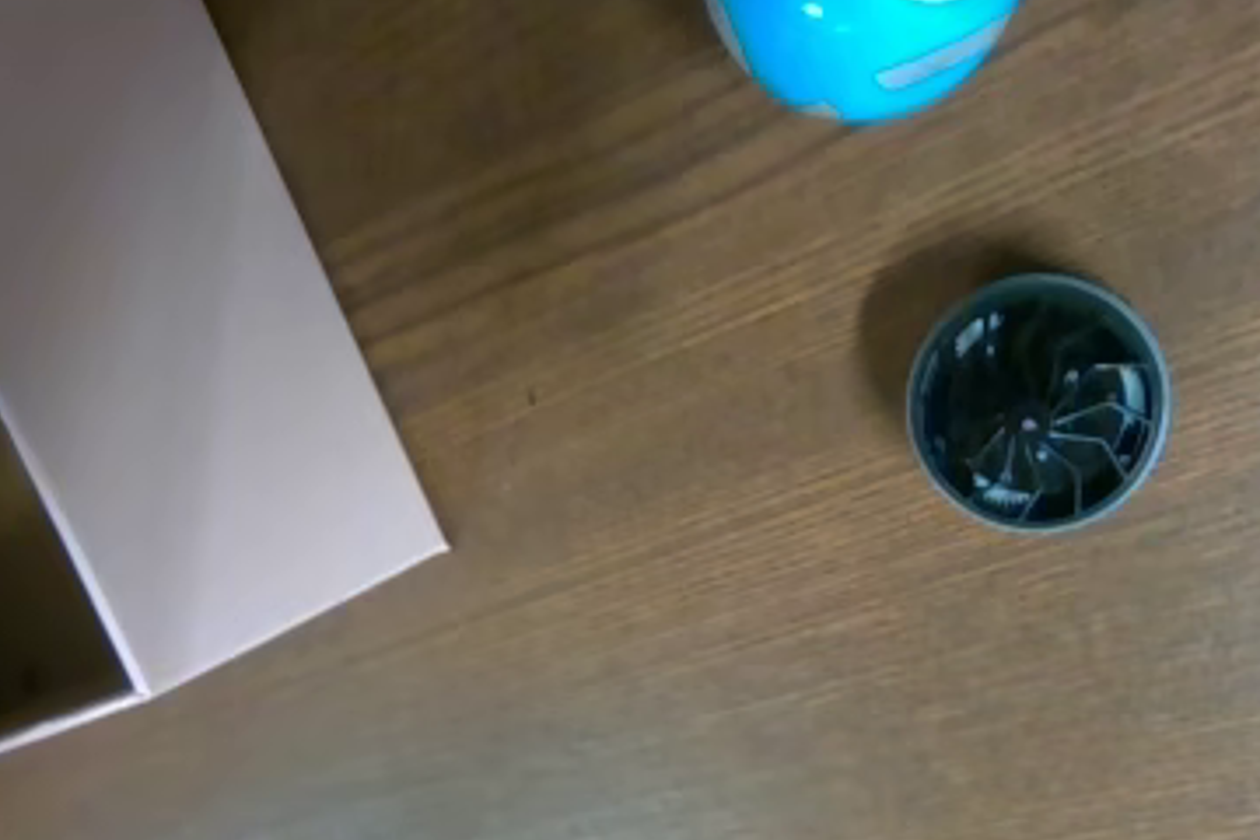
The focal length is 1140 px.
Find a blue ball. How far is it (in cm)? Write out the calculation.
Pixel: (859, 15)
Endpoints: (719, 26), (1002, 26)
Apparent span = 1002 − 719 = 283 px
Actual span ≈ 5.1 cm
Depth = focal length × actual span / apparent span = 1140 × 5.1 / 283 = 20.5 cm
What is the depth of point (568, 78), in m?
0.264
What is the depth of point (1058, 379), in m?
0.228
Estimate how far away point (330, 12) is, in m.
0.275
